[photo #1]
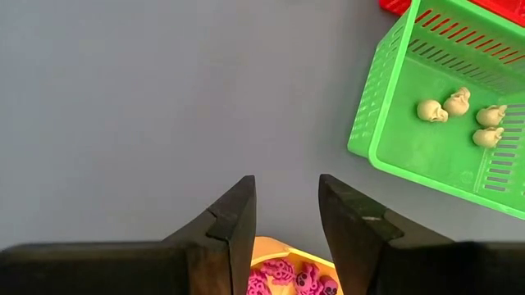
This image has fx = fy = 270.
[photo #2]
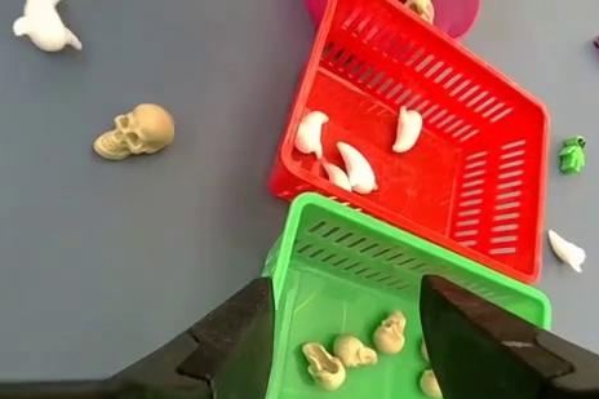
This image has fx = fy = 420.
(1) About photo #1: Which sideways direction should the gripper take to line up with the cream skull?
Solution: Right.
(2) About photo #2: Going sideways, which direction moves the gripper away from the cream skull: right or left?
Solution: Right.
